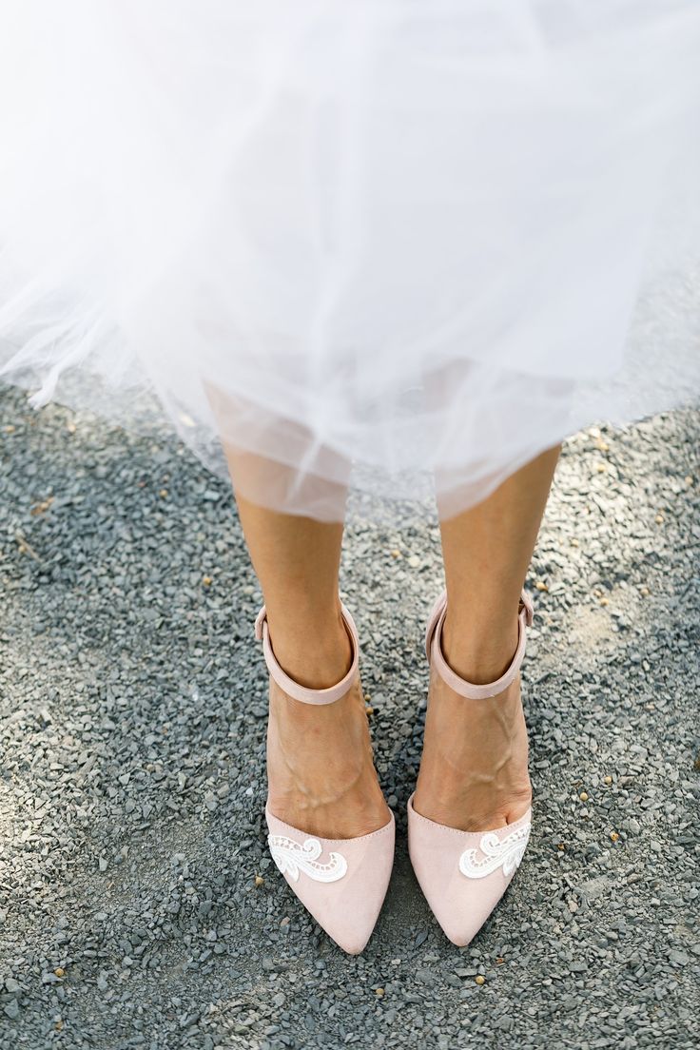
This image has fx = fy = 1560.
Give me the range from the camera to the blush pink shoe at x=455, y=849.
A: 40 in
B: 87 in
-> A
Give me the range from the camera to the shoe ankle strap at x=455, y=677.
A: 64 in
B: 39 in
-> B
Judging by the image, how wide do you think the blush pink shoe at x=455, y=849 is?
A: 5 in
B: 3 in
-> B
